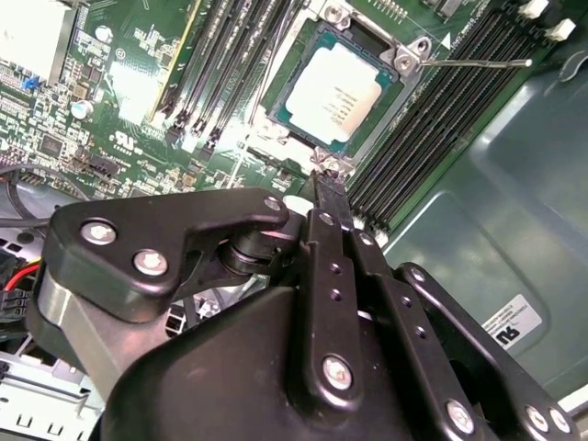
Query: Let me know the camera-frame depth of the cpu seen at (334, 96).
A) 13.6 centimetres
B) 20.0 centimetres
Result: B)
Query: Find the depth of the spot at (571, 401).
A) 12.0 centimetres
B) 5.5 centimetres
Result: A)
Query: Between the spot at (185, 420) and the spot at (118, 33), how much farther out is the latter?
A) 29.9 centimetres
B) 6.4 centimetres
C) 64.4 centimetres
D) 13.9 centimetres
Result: D)
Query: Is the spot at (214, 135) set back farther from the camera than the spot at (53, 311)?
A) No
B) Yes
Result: B)
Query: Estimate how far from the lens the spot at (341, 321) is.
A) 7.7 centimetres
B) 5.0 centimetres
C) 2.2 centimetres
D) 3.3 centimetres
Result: A)
